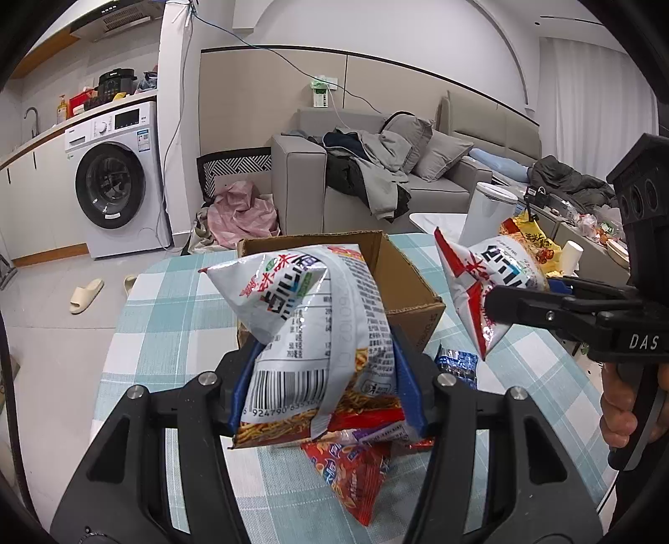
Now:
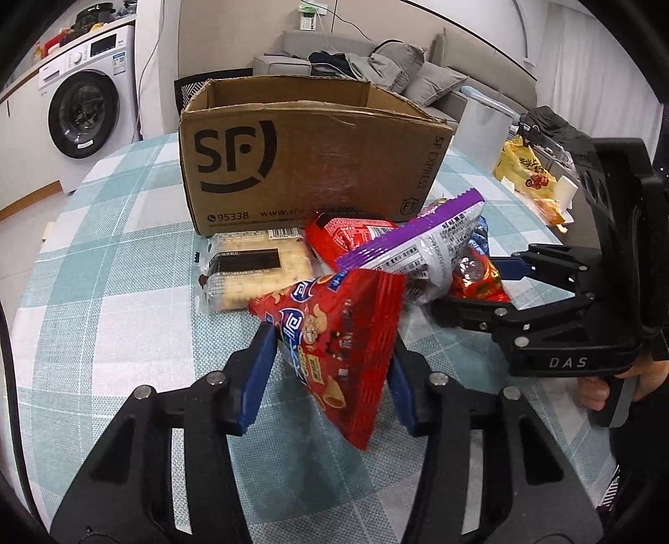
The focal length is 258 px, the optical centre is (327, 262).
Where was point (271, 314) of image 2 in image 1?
[316, 457]
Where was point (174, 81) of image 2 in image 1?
[196, 159]
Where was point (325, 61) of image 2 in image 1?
[339, 143]
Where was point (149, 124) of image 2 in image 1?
[174, 203]
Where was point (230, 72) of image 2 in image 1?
[250, 150]
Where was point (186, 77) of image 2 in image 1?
[207, 154]
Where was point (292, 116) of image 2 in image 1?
hidden
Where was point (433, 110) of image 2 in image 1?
[444, 182]
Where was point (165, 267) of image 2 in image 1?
hidden
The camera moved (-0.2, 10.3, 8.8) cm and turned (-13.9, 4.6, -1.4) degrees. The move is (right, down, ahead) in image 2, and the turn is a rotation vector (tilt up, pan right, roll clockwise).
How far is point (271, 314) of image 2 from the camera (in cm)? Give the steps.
In image 1: (316, 457)
Lens distortion: too large to triangulate
Depth ≈ 14.1 cm
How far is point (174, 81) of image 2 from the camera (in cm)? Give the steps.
In image 1: (196, 159)
Lens distortion: too large to triangulate
Depth ≈ 119.3 cm
